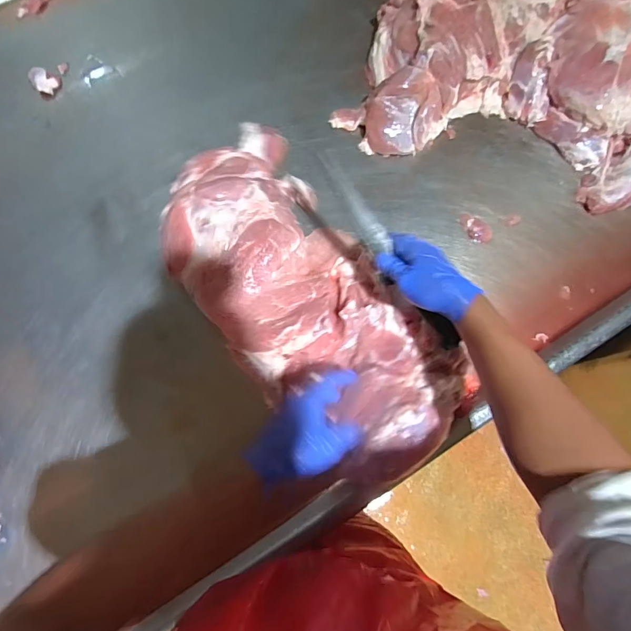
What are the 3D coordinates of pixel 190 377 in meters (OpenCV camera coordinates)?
(-0.191, 0.095, 0.601)

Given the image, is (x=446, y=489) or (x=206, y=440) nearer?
(x=206, y=440)

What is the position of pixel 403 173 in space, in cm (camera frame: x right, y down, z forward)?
(15.6, -25.1, 72.6)

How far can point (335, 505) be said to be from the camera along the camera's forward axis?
55.5cm

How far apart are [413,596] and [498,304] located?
47.1 cm

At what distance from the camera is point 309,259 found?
0.652 meters

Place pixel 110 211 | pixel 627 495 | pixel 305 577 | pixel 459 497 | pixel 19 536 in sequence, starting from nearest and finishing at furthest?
1. pixel 627 495
2. pixel 305 577
3. pixel 19 536
4. pixel 110 211
5. pixel 459 497

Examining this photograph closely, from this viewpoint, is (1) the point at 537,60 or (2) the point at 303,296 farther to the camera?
(1) the point at 537,60

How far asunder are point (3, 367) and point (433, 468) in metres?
1.266

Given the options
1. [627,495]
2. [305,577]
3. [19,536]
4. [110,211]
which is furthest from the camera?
[110,211]

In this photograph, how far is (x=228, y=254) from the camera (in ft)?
1.919

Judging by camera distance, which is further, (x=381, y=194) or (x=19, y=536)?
(x=381, y=194)

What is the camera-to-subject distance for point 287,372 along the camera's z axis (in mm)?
573

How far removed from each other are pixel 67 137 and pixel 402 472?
0.770 metres

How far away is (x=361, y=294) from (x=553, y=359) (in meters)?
0.324

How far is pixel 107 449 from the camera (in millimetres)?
565

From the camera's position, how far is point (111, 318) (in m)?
0.618

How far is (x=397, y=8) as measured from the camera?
0.722m

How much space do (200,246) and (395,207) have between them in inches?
13.43

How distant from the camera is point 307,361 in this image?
0.568 meters

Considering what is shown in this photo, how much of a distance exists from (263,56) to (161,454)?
72.2cm

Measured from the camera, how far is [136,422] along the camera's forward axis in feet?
1.900

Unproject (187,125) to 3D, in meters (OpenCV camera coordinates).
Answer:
(-0.234, -0.345, 0.735)
